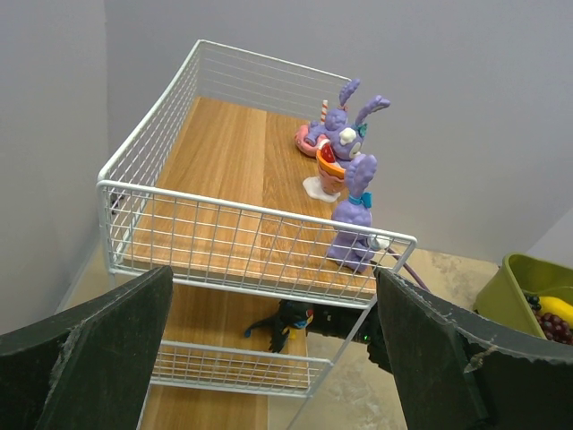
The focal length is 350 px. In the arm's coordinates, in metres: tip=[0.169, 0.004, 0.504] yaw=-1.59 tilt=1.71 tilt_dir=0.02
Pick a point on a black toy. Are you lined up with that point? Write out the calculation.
Black toy: pixel (293, 313)
Going straight down, the gripper lands at: (239, 368)
Error right in the picture ≈ 0.067 m
Error up in the picture ≈ 0.128 m
Picture right, in the arm's axes = (cos(yaw), sin(yaw)) = (cos(-1.59), sin(-1.59)) = (-0.019, -1.000)
Picture up, in the arm's axes = (-sin(yaw), cos(yaw)) = (1.000, -0.019)
Move = error right * picture right + error up * picture up = 0.067 * (-0.019, -1.000) + 0.128 * (1.000, -0.019) = (0.127, -0.069) m
New position = tip + move = (0.169, 0.004) + (0.127, -0.069) = (0.296, -0.065) m
Length of the move = sqrt(0.127^2 + (-0.069)^2) = 0.145 m
Lined up (within 0.02 m)? 0.145 >= 0.02, so no
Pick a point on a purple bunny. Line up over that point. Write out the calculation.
Purple bunny: pixel (354, 210)
Going straight down, the gripper lands at: (239, 368)
Error right in the picture ≈ 0.066 m
Error up in the picture ≈ 0.102 m
Picture right, in the arm's axes = (cos(yaw), sin(yaw)) = (cos(-1.59), sin(-1.59)) = (-0.019, -1.000)
Picture up, in the arm's axes = (-sin(yaw), cos(yaw)) = (1.000, -0.019)
Move = error right * picture right + error up * picture up = 0.066 * (-0.019, -1.000) + 0.102 * (1.000, -0.019) = (0.101, -0.068) m
New position = tip + move = (0.169, 0.004) + (0.101, -0.068) = (0.270, -0.064) m
Length of the move = sqrt(0.101^2 + (-0.068)^2) = 0.122 m
Lined up to begin with (within 0.02 m)? 0.122 >= 0.02, so no
